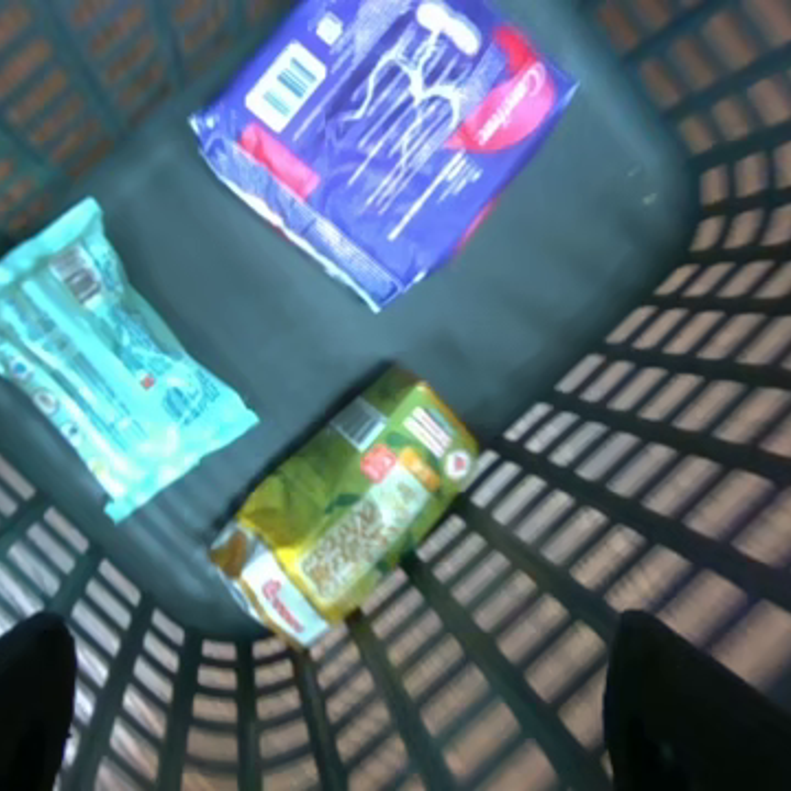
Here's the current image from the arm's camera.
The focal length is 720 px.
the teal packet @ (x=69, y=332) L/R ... Left
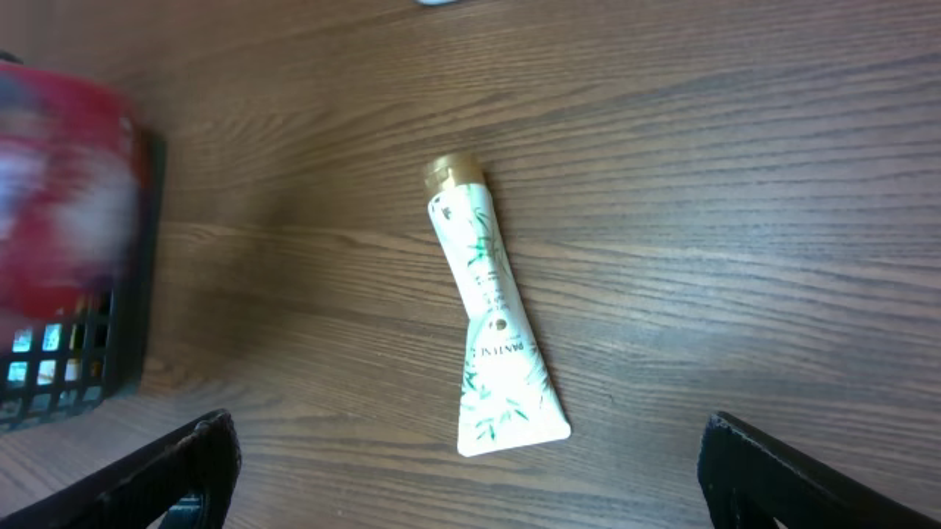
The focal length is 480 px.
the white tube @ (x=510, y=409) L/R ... Right
